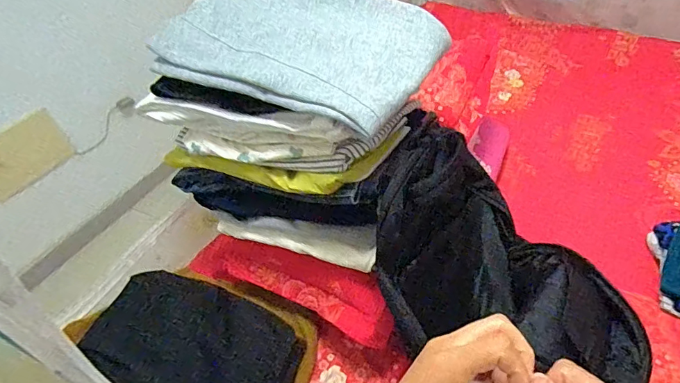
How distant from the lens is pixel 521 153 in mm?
1167

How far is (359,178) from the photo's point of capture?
26.43 inches

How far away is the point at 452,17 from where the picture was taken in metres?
1.712

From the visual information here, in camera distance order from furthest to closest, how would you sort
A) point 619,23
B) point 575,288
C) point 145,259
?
point 619,23
point 145,259
point 575,288

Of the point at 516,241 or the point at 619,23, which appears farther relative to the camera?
the point at 619,23

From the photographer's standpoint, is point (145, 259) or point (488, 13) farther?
point (488, 13)

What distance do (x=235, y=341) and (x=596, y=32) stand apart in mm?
1533

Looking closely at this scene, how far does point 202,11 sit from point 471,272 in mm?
666

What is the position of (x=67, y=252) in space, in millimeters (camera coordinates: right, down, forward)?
(-1044, 232, 1870)

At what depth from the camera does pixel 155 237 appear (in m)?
1.080

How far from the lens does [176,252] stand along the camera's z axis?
45.36 inches

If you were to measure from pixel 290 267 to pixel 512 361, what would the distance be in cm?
64.2

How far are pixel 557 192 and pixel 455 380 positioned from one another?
3.087 feet

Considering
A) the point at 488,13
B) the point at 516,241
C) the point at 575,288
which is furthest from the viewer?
the point at 488,13

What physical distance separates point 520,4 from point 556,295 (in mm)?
1351

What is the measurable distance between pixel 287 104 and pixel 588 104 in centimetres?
108.1

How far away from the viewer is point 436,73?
0.932 metres

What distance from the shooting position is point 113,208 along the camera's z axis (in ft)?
6.625

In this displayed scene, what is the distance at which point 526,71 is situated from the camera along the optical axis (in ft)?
4.756

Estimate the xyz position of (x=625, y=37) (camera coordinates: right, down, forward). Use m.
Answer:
(1.012, -0.547, 1.443)

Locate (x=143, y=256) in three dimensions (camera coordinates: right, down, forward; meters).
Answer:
(-0.439, 0.144, 1.072)

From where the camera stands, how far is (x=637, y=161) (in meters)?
1.100

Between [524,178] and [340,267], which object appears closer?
[340,267]
